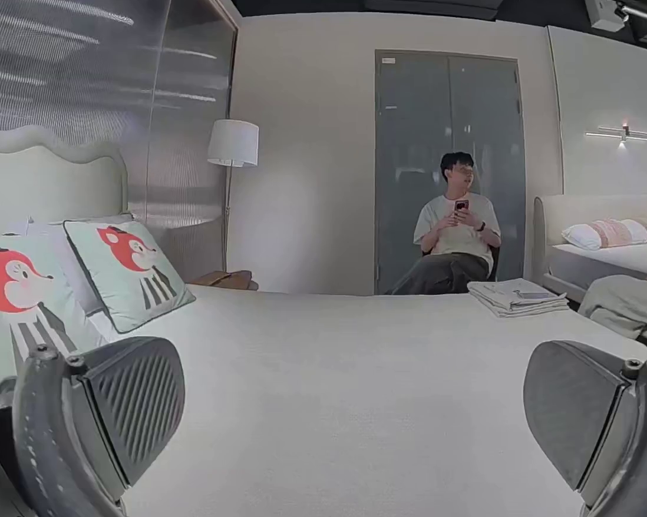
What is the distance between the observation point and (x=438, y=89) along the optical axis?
263.9 centimetres

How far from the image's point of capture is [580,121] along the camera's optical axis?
8.118ft

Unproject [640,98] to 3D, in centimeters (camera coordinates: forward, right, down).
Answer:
(227.7, 358.0, -159.9)

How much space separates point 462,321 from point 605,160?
3.032 m

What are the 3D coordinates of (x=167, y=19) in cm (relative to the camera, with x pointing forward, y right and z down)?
(165.5, -108.6, -148.6)

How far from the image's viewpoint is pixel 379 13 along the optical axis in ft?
8.391

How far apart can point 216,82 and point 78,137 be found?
1.698m

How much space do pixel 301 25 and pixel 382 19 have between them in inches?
31.64

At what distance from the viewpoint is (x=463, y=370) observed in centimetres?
74.0

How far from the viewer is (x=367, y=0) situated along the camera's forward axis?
241.8 cm

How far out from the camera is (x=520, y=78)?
2.501m

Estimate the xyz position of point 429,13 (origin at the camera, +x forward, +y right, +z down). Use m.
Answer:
(2.475, 0.989, -2.314)

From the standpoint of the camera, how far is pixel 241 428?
561mm

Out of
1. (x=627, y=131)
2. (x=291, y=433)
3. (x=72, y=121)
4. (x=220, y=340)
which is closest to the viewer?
(x=291, y=433)

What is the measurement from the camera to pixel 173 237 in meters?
2.132

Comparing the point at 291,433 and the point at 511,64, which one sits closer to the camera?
the point at 291,433

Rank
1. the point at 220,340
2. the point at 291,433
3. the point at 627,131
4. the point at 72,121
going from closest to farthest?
the point at 291,433, the point at 220,340, the point at 72,121, the point at 627,131

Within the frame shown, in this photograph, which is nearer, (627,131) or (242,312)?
(242,312)

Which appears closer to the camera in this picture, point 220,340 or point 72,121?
point 220,340

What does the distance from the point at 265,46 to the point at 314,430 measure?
323.6 cm

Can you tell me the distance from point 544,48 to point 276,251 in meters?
3.374

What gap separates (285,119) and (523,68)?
7.889ft

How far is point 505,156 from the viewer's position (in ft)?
8.776
